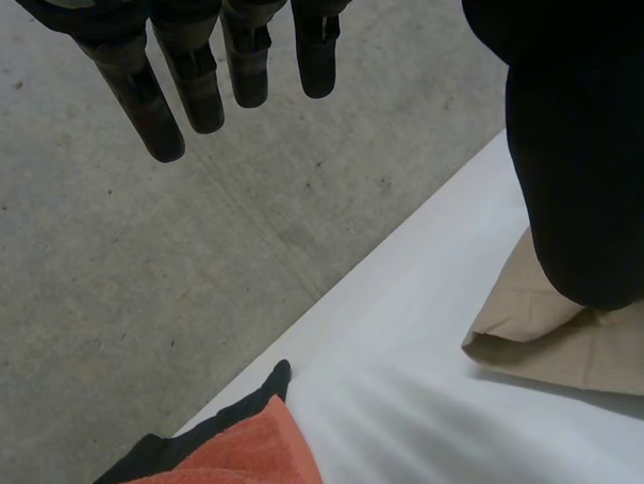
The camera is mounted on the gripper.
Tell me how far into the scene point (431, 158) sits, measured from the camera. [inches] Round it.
30 inches

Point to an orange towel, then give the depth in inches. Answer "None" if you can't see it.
(243, 469), 13 inches

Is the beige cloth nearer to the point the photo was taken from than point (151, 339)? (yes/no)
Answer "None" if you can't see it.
yes

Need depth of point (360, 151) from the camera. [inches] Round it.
28 inches

